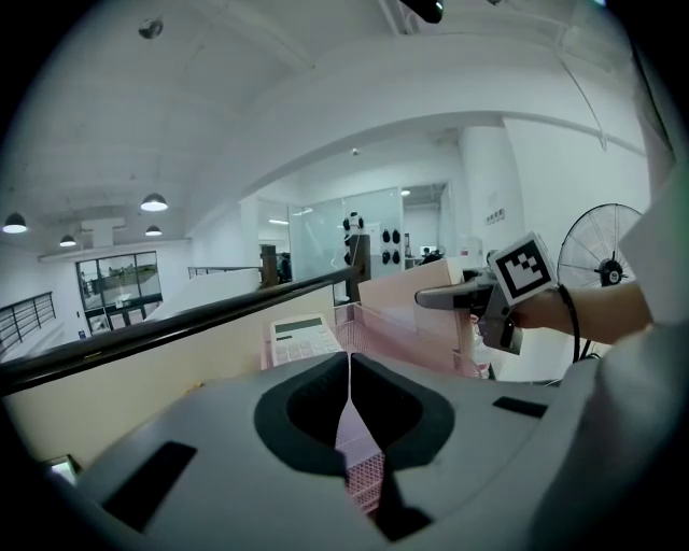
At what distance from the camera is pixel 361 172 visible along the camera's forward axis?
3.133 metres

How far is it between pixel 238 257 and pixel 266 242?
142.0 cm

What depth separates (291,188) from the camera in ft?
11.857

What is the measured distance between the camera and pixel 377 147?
9.216ft

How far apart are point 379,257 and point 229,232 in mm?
3231

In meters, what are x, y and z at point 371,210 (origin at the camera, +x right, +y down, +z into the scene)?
(0.511, -1.312, 3.213)

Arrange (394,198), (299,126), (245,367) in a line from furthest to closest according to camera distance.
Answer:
(394,198) → (299,126) → (245,367)

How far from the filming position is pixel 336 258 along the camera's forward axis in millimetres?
3792

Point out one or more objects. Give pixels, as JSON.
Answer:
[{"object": "folder", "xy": [404, 293]}]

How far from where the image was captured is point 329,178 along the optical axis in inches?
137.47

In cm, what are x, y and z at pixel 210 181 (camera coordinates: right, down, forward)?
(-297.6, -201.6, 263.1)

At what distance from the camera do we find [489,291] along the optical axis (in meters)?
0.167

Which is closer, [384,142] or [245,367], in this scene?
[245,367]

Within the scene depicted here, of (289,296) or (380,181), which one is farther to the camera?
(380,181)

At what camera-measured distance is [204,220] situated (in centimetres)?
316.7

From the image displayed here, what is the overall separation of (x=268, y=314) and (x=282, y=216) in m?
3.993

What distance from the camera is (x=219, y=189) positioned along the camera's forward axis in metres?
2.434

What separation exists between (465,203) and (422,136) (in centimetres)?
148.8
